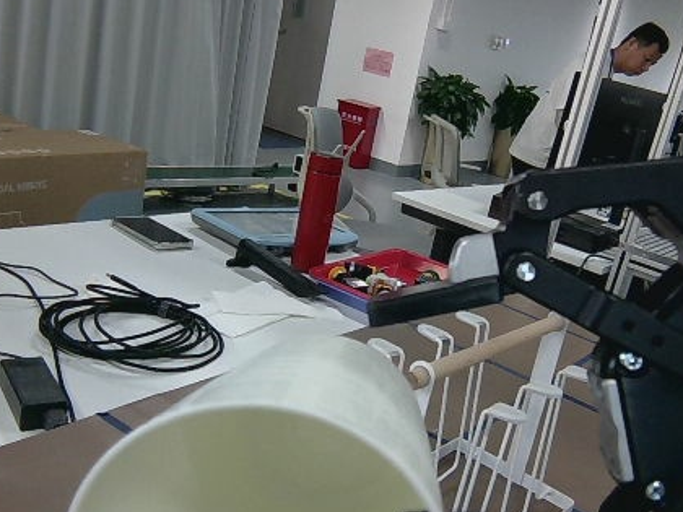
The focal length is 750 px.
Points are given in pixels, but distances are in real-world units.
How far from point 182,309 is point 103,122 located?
329.3cm

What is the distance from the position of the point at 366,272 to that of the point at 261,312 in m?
0.26

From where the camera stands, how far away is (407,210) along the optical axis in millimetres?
2262

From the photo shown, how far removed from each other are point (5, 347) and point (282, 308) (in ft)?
1.39

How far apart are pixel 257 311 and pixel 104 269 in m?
0.26

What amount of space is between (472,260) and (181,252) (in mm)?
1235

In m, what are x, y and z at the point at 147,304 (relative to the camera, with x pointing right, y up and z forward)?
(-0.278, -0.071, 1.105)

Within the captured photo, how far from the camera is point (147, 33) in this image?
163.03 inches

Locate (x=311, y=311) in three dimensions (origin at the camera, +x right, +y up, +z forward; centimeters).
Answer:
(-4.9, -9.1, 123.8)

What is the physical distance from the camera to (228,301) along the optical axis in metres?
1.21

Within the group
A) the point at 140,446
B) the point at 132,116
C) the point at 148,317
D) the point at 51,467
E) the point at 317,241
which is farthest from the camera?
the point at 132,116

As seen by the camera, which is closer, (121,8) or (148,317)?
(148,317)

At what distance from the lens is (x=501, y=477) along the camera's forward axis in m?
0.71

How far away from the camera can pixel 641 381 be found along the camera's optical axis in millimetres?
197

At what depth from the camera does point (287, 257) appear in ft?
4.74

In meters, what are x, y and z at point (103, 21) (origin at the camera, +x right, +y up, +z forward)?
(-1.194, 1.177, 3.950)

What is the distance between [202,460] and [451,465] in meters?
0.55

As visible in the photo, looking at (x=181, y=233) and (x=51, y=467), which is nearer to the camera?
(x=51, y=467)

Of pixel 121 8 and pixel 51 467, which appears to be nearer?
pixel 51 467

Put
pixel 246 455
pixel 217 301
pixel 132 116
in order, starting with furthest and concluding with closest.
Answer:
pixel 132 116 > pixel 217 301 > pixel 246 455

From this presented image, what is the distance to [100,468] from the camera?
16.3cm

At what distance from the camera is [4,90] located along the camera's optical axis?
12.107 ft

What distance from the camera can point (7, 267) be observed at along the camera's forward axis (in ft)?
3.86
